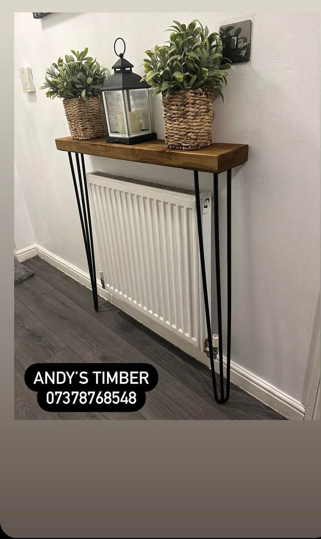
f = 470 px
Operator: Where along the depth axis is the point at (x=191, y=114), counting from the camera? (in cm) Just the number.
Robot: 106.0
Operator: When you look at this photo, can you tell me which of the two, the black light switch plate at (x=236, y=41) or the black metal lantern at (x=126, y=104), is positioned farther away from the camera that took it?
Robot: black metal lantern
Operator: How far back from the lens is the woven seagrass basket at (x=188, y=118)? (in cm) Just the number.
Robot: 106.6
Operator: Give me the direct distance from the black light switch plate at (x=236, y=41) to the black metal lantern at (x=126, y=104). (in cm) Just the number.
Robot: 32.4
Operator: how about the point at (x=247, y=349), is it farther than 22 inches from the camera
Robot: yes
